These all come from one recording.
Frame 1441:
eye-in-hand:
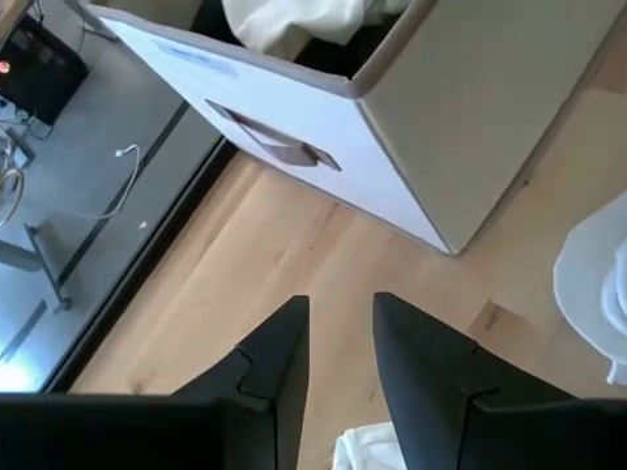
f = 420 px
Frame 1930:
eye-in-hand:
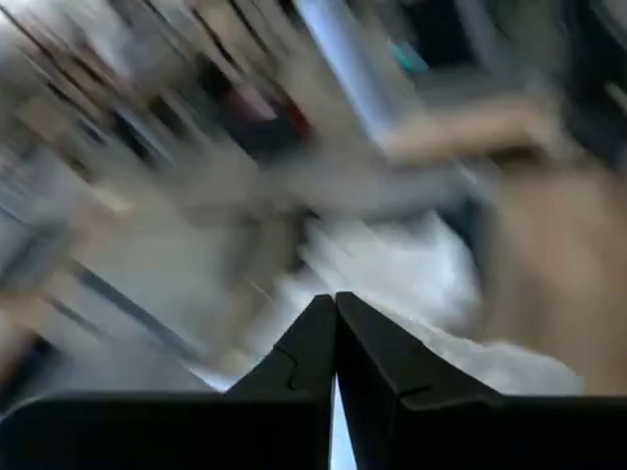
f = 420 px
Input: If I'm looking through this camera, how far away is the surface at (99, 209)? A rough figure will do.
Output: About 1549 mm
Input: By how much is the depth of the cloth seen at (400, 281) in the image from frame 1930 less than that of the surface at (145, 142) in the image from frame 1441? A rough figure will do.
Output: 1541 mm
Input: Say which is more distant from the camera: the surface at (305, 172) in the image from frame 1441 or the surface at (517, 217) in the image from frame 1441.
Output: The surface at (305, 172) in the image from frame 1441
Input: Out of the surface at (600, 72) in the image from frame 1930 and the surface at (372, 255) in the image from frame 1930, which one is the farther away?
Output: The surface at (600, 72) in the image from frame 1930
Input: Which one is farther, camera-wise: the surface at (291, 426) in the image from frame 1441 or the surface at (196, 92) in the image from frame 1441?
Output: The surface at (196, 92) in the image from frame 1441
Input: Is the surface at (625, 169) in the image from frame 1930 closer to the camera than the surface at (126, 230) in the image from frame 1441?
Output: Yes
